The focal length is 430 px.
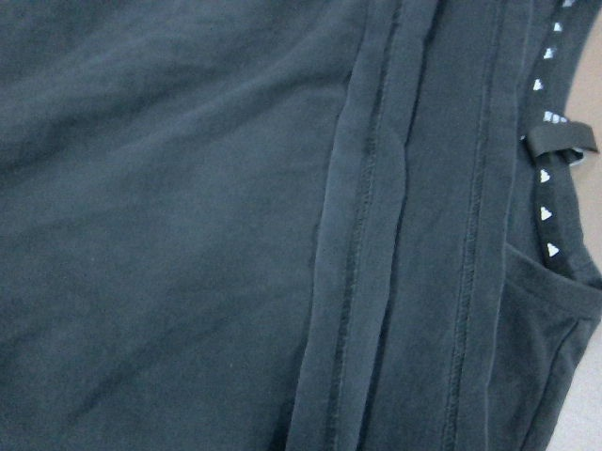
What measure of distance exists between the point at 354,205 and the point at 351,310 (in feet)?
0.159

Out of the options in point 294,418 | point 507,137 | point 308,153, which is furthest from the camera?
point 507,137

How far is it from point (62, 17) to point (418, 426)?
245 millimetres

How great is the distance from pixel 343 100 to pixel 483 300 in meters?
0.118

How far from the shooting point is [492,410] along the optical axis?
7.94 inches

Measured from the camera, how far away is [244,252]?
19.6cm

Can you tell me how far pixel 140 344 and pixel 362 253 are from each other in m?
0.105

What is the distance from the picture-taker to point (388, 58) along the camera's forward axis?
215 mm

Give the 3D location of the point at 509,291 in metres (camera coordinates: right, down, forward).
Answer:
(0.101, 0.033, 0.212)

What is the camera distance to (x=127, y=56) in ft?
0.656

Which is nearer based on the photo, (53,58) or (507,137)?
(53,58)

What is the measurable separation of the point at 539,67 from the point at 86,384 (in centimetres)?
27.7

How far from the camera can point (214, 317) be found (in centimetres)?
18.9

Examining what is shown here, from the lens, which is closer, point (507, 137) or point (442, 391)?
point (442, 391)

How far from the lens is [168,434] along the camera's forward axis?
17.5 centimetres

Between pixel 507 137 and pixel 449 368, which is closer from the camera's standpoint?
pixel 449 368

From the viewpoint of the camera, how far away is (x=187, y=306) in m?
0.188

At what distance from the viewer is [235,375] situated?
7.27 inches

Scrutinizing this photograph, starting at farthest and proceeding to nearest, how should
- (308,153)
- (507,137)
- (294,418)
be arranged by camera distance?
(507,137), (308,153), (294,418)

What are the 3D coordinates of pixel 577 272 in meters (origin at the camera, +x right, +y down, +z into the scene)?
(0.138, 0.024, 0.218)

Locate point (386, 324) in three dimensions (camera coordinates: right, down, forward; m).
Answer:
(0.039, 0.047, 0.202)

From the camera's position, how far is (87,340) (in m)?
0.177

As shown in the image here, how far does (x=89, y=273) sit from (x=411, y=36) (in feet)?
0.628
